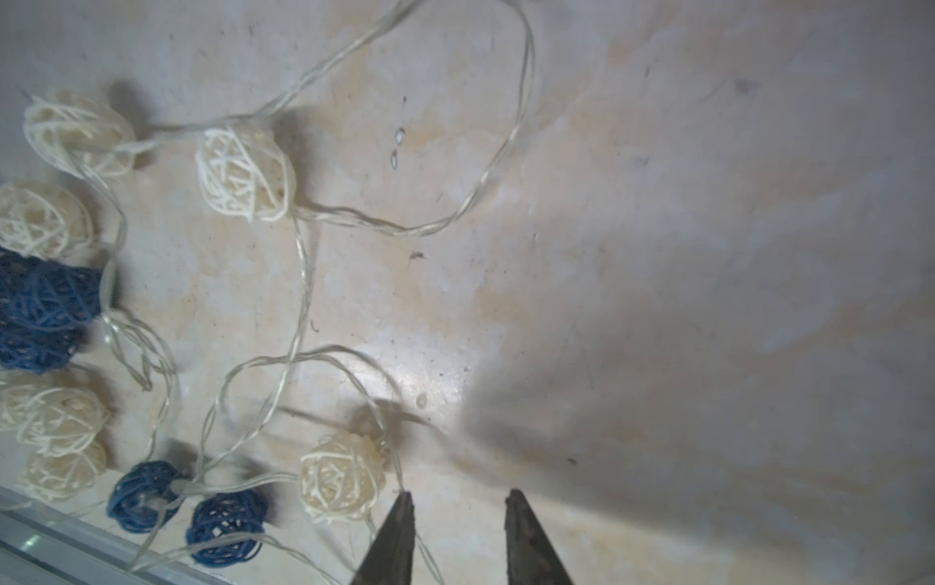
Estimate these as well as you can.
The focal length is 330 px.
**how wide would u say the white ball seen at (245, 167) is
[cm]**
About 2.8 centimetres

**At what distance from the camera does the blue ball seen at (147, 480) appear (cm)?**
About 14.9 centimetres

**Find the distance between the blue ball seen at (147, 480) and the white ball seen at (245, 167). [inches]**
About 5.8 inches

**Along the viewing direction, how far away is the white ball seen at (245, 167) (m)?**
About 0.096 metres

